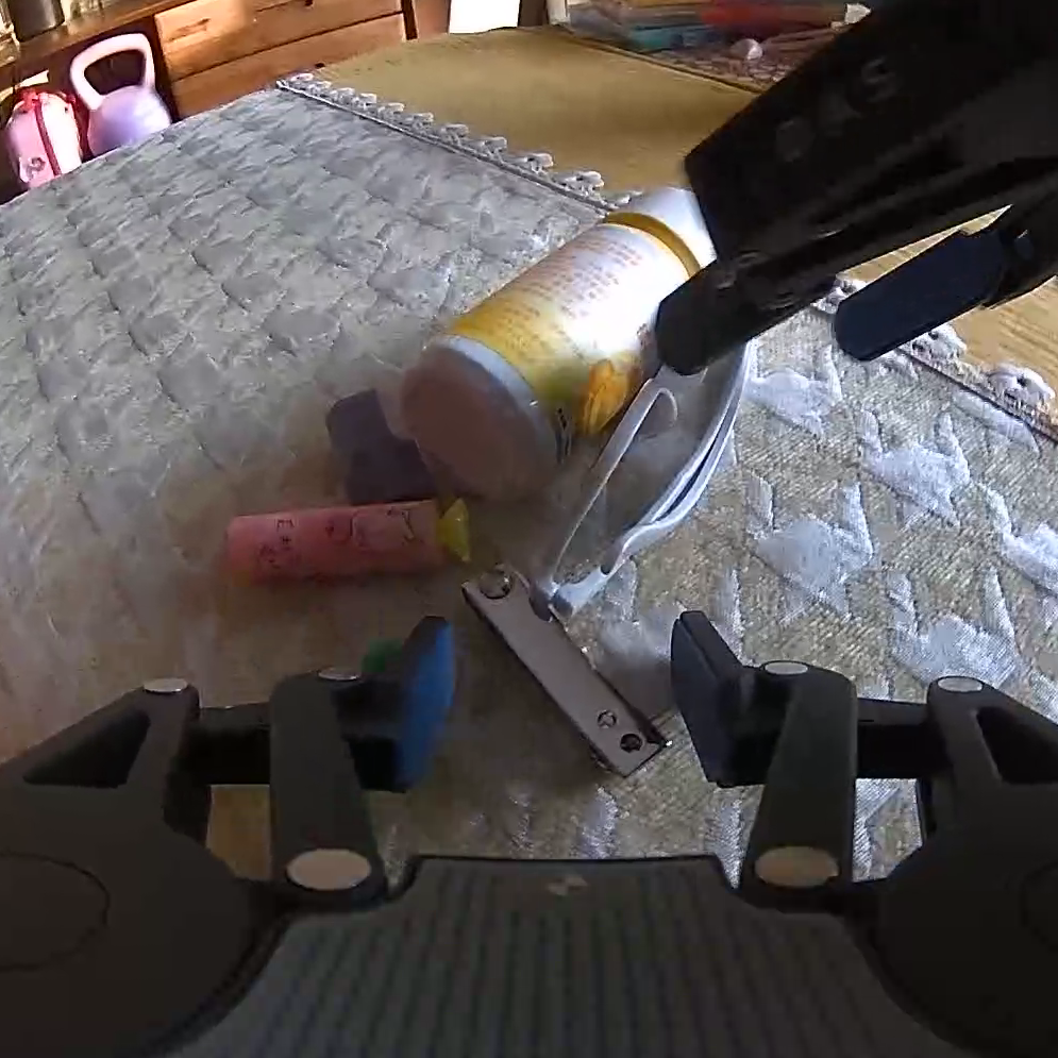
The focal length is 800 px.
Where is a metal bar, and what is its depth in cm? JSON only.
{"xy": [573, 673], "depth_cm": 16.3}
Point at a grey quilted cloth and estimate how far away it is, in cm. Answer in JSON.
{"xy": [95, 333], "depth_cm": 29.0}
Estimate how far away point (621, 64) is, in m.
0.488
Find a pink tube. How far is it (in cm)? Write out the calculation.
Position in the image: (339, 546)
Edges: (333, 506), (339, 580)
Size in the image = √((339 − 333)² + (580 − 506)²) = 74 px
True size ≈ 1.8 cm
Distance = focal length × true size / size in the image = 800 × 1.8 / 74 = 19.5 cm
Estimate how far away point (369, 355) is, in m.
0.260
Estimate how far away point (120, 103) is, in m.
1.267
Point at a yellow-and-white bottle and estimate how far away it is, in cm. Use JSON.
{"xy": [563, 333], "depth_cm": 18.7}
